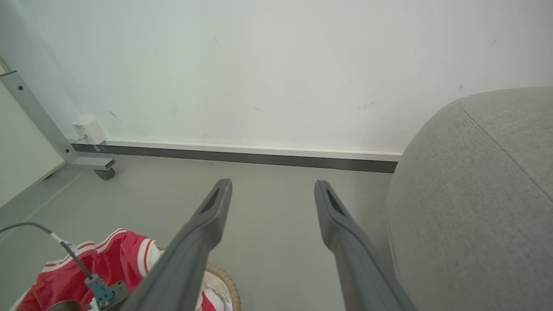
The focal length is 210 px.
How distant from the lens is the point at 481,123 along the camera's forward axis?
21.0 cm

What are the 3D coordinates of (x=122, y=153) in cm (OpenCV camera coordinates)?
(-62.7, -7.6, 85.6)

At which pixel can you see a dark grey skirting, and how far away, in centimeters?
[242, 158], 73.3 centimeters

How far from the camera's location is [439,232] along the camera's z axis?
8.13 inches

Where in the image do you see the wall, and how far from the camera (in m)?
(276, 64), 0.516 m

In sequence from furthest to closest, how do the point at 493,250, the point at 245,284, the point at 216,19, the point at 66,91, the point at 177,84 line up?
1. the point at 66,91
2. the point at 177,84
3. the point at 216,19
4. the point at 245,284
5. the point at 493,250

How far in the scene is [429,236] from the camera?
0.731 feet

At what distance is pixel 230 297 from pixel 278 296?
0.496 ft

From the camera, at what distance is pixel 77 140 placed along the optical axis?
0.813 meters

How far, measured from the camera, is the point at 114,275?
1.006 ft

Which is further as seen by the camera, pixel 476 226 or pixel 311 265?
pixel 311 265

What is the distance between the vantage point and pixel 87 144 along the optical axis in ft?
2.674

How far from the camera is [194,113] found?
0.666 meters

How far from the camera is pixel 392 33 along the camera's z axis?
0.422 m

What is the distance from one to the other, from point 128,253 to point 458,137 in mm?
452

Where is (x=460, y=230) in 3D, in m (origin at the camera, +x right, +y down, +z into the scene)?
(0.162, 0.052, 0.180)

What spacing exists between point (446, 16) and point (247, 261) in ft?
2.078

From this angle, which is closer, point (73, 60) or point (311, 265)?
point (311, 265)

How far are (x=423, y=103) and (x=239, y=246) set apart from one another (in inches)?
21.69
